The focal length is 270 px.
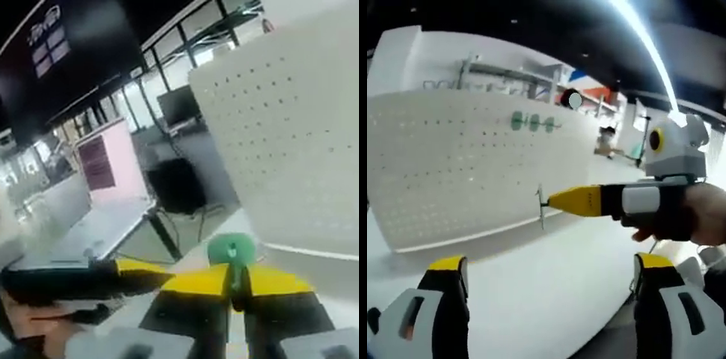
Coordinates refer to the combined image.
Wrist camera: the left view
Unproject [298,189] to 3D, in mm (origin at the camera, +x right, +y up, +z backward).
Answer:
(178, -19, -383)

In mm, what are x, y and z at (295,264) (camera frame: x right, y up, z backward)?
(197, -159, -433)

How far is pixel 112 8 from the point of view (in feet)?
1.629

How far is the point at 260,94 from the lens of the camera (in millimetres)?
346

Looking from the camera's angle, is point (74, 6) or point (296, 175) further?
point (74, 6)

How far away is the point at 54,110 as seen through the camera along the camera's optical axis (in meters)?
0.687

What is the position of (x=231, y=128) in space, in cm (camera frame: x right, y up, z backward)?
(8.4, 8.2, -42.4)

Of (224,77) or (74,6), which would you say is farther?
(74,6)

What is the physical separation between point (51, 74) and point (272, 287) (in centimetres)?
74.4

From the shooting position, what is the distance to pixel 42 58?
2.076 ft

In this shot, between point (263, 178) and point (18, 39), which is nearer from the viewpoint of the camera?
point (263, 178)

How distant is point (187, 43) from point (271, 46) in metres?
4.663

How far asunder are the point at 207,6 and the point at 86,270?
448.7 cm

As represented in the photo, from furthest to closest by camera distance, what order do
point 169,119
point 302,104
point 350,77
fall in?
point 169,119, point 302,104, point 350,77

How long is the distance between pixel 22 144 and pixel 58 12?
457mm

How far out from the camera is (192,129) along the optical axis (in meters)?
2.833

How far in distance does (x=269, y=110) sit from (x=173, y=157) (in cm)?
253.1

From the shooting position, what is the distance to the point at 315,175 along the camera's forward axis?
345mm

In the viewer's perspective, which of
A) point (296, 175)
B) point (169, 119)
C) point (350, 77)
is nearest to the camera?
point (350, 77)

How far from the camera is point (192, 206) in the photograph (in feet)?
9.238

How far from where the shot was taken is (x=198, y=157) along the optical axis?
273.5cm

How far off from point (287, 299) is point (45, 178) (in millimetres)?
5782

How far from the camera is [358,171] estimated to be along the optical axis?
11.27 inches
